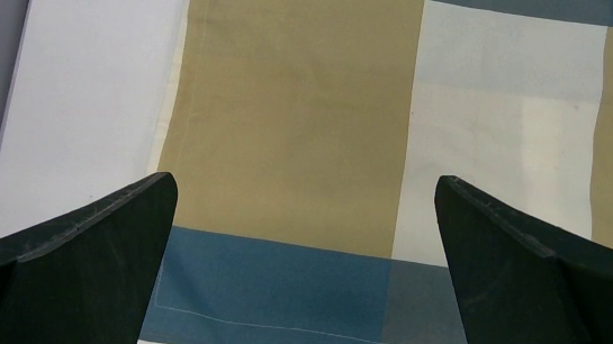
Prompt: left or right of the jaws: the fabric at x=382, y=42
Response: right

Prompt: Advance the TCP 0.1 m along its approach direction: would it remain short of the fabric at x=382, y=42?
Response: yes

